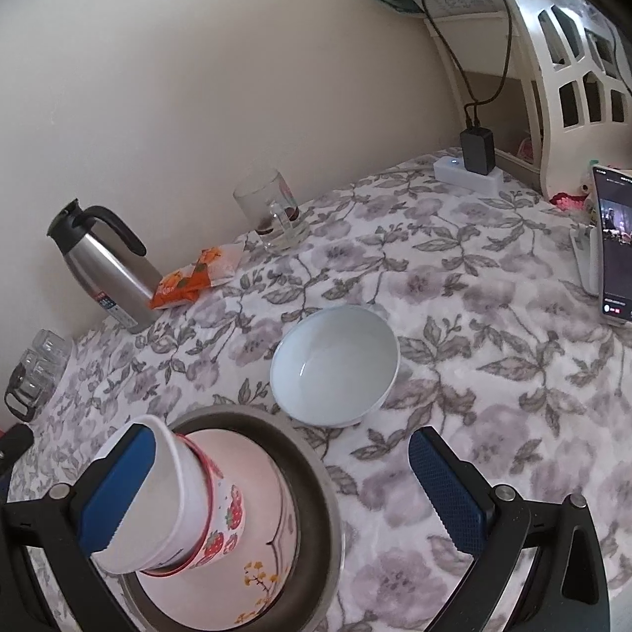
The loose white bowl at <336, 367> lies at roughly 27.8 cm from the camera.
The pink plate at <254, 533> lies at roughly 20.3 cm from the camera.
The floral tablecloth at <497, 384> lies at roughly 21.2 cm from the camera.
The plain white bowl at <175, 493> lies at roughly 14.6 cm from the camera.
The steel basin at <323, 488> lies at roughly 17.9 cm from the camera.
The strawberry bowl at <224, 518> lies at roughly 17.5 cm from the camera.
